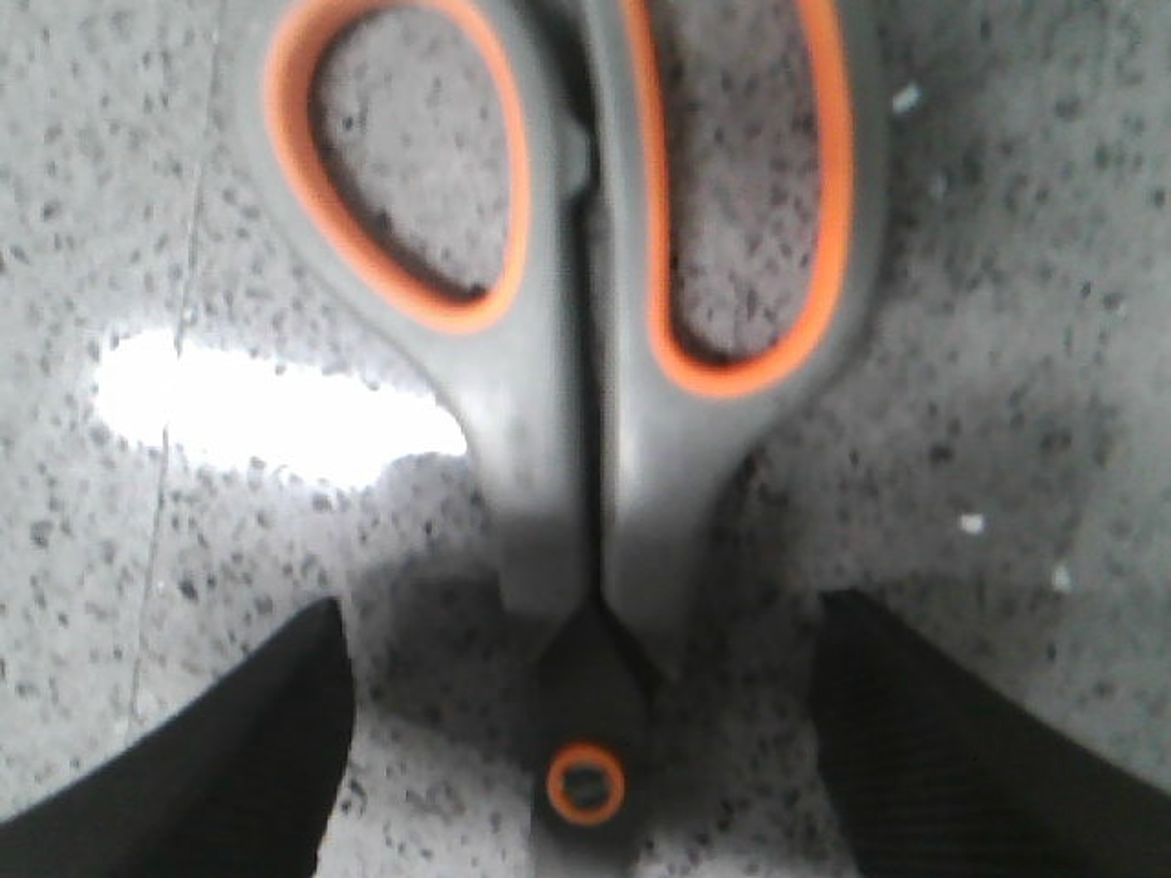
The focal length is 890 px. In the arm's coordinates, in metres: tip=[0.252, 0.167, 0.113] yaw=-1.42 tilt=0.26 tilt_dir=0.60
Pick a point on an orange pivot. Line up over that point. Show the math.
Orange pivot: pixel (588, 778)
Spot straight below the gripper: (600, 653)
Gap right in the picture: about -0.002 m
Gap up in the picture: about -0.017 m
Picture right, in the arm's axes = (cos(yaw), sin(yaw)) = (cos(-1.42), sin(-1.42)) = (0.150, -0.989)
Picture up, in the arm's axes = (-sin(yaw), cos(yaw)) = (0.989, 0.150)
Move = gap right * picture right + gap up * picture up = -0.002 * (0.150, -0.989) + (-0.017) * (0.989, 0.150) = (-0.017, -0.001) m
Goal = tip + move = (0.252, 0.167) + (-0.017, -0.001) = (0.235, 0.166) m
Distance to move = sqrt((-0.017)^2 + (-0.001)^2) = 0.017 m
Lined up already (within 0.02 m)? 0.017 < 0.02, so yes
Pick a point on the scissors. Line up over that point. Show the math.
Scissors: pixel (608, 434)
Spot straight below the gripper: (600, 653)
Gap right in the picture: about 0.003 m
Gap up in the picture: about 0.030 m
Picture right, in the arm's axes = (cos(yaw), sin(yaw)) = (cos(-1.42), sin(-1.42)) = (0.150, -0.989)
Picture up, in the arm's axes = (-sin(yaw), cos(yaw)) = (0.989, 0.150)
Move = gap right * picture right + gap up * picture up = 0.003 * (0.150, -0.989) + 0.030 * (0.989, 0.150) = (0.030, 0.002) m
Goal = tip + move = (0.252, 0.167) + (0.030, 0.002) = (0.282, 0.169) m
Distance to move = sqrt(0.030^2 + 0.002^2) = 0.030 m
Lined up already (within 0.02 m)? 0.030 >= 0.02, so no
